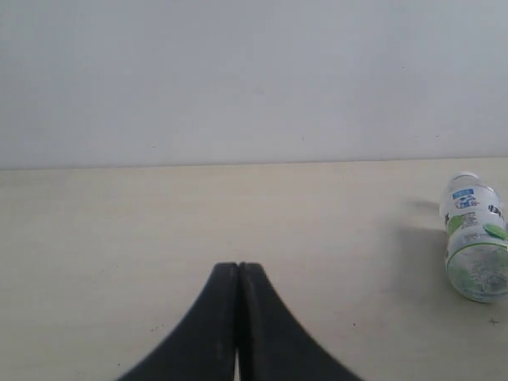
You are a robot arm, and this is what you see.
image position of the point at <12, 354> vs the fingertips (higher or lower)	lower
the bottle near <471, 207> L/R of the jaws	right
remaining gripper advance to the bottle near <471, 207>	337 millimetres
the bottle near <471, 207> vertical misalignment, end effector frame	122 millimetres down
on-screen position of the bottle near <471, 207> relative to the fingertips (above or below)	above
